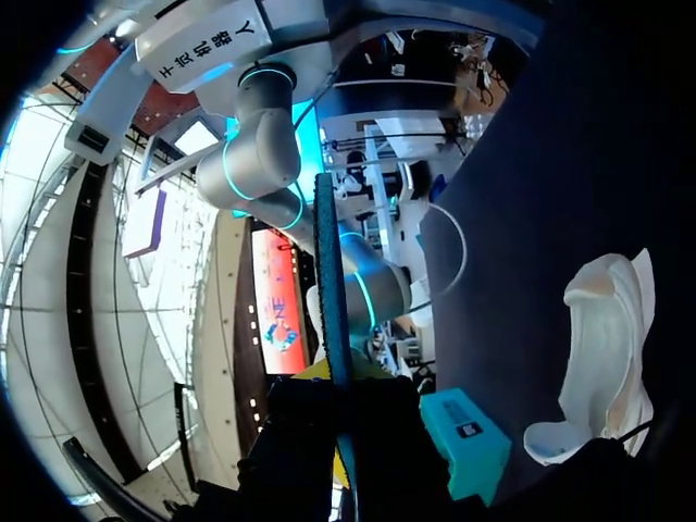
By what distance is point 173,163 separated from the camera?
160.0 cm

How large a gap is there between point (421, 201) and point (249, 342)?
18.528 feet

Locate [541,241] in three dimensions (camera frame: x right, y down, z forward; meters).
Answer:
(0.301, -0.038, 0.259)

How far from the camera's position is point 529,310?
30.2 cm

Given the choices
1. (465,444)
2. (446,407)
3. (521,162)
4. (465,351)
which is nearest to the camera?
(521,162)

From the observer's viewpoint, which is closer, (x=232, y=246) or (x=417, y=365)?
(x=417, y=365)

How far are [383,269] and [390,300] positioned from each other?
59mm

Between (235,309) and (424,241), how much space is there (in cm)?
569.1

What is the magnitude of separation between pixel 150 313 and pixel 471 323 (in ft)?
17.66

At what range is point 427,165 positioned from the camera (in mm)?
2549

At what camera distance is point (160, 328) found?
12.172 feet

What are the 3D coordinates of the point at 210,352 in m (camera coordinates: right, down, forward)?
(-3.396, 2.167, 4.756)

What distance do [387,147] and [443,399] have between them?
8.744 ft

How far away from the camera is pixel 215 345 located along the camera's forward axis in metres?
4.92

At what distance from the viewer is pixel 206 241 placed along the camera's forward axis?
5010 millimetres

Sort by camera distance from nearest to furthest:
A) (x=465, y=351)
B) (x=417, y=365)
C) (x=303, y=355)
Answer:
(x=465, y=351)
(x=417, y=365)
(x=303, y=355)

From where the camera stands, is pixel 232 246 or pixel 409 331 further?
pixel 232 246

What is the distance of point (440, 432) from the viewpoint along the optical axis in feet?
1.35

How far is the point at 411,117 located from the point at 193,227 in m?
5.23

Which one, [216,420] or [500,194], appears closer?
[500,194]

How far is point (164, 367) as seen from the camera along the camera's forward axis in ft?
11.75

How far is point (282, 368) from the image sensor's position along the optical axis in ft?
20.69

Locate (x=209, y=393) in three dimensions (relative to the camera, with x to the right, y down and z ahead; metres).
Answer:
(-3.454, 3.202, 4.416)
